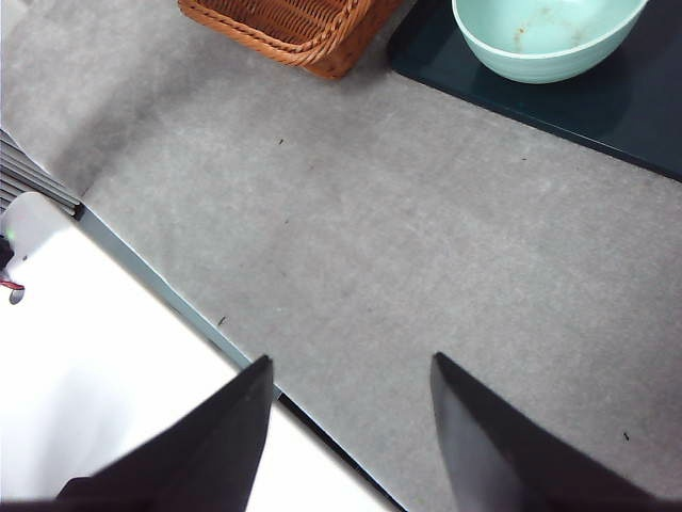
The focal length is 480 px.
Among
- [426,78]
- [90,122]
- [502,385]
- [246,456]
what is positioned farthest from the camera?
[90,122]

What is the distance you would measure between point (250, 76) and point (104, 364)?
0.28 m

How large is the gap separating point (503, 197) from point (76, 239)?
382mm

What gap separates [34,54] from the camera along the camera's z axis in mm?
592

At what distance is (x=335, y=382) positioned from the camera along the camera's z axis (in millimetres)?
322

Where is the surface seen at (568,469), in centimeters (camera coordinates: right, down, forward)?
(3.3, 3.2, 7.2)

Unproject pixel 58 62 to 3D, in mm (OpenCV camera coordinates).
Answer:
(-343, -227, 568)

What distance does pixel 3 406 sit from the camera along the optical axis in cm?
41.2

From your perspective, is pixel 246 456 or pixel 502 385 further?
pixel 502 385

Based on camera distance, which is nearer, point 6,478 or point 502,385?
point 502,385

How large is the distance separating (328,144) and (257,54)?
0.14 m

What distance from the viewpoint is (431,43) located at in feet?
1.27

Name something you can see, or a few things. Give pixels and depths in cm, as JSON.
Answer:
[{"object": "bowl", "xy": [544, 36], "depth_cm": 35.3}]

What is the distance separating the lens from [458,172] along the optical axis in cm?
34.3

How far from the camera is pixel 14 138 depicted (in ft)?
1.79

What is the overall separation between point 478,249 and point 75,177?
0.40 m

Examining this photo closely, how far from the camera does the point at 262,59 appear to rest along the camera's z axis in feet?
1.48

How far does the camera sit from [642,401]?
0.853 ft
